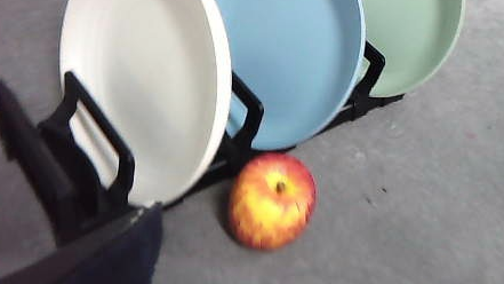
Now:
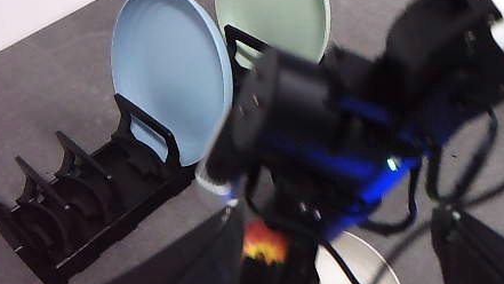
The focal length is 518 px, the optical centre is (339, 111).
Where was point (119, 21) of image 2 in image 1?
out of view
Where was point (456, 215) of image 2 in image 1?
on the gripper
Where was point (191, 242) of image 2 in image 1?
on the gripper
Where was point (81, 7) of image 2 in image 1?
out of view
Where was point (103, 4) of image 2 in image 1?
out of view
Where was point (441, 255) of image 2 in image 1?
on the gripper
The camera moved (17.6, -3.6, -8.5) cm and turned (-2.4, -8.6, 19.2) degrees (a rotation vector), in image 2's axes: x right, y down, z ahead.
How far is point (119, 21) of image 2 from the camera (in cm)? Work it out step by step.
In image 1: out of view, so can't triangulate
Depth ≈ 60.7 cm
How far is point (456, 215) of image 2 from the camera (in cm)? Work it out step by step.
In image 1: it moves with the camera, so can't triangulate
Depth ≈ 11.7 cm
